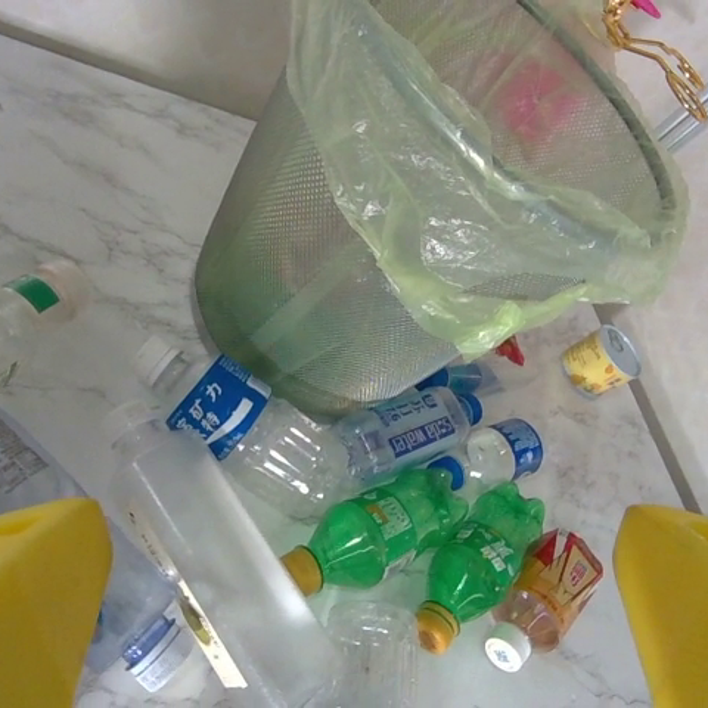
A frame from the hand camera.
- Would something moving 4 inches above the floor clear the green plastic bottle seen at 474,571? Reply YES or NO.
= YES
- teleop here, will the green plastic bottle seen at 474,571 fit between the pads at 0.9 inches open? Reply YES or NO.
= NO
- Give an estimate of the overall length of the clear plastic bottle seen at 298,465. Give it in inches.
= 6.9
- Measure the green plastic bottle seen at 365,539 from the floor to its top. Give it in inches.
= 2.4
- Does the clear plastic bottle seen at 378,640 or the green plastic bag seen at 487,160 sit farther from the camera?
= clear plastic bottle
